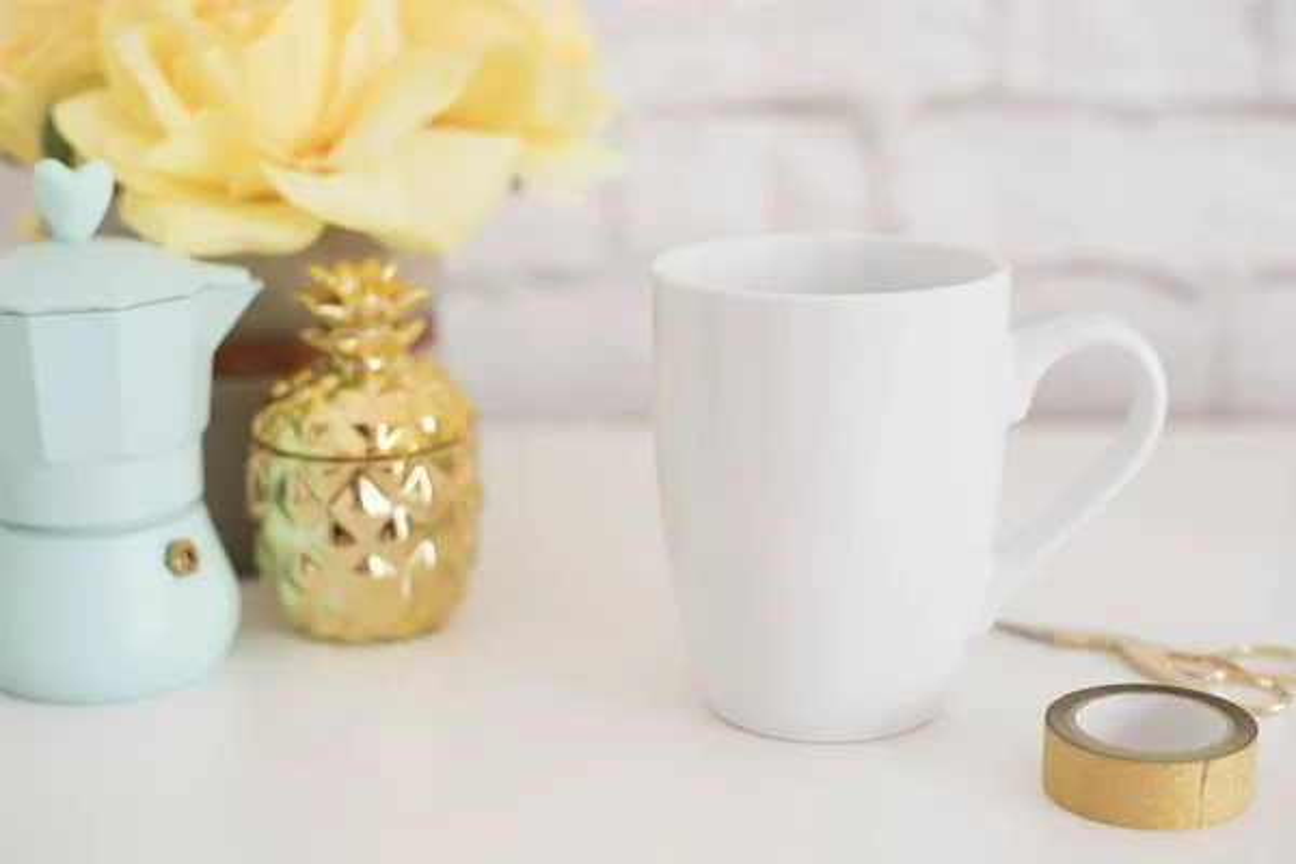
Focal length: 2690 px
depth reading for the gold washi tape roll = 22.9 inches
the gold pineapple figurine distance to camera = 26.5 inches
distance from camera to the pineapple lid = 26.8 inches
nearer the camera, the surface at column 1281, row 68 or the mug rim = The mug rim
